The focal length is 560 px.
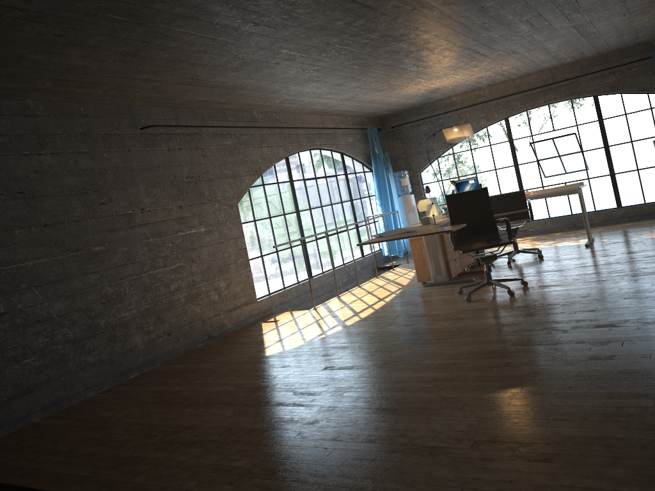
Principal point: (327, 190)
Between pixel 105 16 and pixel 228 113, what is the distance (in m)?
3.50

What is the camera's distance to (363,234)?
118 ft

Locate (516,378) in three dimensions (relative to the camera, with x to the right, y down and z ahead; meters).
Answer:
(1.06, 1.05, 3.15)

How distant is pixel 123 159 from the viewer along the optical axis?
5401mm

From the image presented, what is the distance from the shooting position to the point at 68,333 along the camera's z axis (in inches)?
182

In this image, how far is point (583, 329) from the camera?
378cm

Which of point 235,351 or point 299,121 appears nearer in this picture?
point 235,351

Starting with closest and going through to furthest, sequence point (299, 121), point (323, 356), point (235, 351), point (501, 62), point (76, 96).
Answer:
point (323, 356)
point (76, 96)
point (235, 351)
point (501, 62)
point (299, 121)

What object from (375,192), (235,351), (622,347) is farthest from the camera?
(375,192)

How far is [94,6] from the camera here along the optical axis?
3163 mm

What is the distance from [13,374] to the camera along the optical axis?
13.8ft

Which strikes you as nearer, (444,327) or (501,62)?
(444,327)

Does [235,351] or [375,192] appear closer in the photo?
[235,351]

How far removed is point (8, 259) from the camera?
4326 mm

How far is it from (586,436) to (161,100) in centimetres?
468

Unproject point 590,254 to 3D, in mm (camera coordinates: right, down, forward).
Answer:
(3004, 726, 6459)

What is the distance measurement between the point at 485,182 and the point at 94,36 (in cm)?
2214

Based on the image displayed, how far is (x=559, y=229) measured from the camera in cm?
894

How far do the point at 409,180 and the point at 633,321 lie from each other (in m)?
6.38

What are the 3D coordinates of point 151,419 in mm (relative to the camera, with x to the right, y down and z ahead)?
(-1171, 1523, 3752)

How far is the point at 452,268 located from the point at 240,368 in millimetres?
2902

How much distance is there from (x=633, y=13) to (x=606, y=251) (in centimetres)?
263

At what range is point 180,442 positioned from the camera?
3.24 metres
